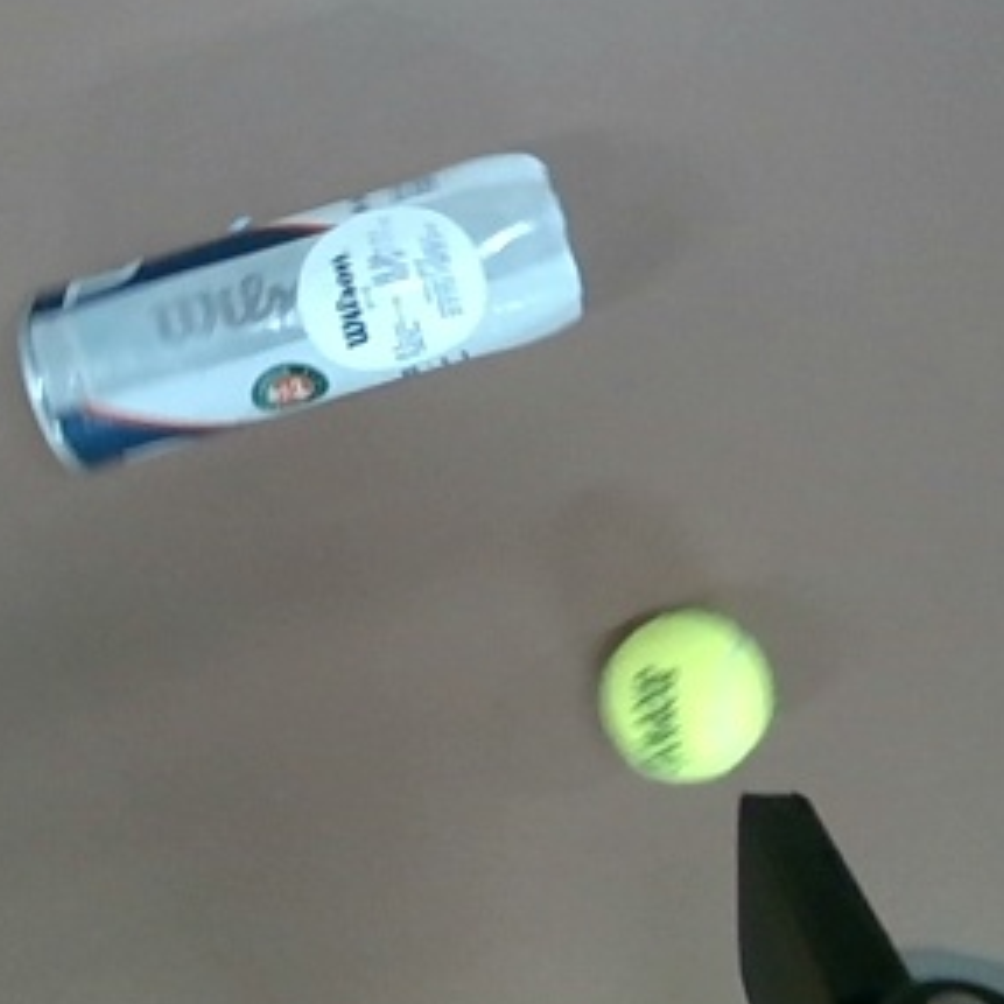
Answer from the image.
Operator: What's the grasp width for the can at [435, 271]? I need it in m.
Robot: 0.071 m
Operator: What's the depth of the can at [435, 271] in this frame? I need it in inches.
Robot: 19.9 in
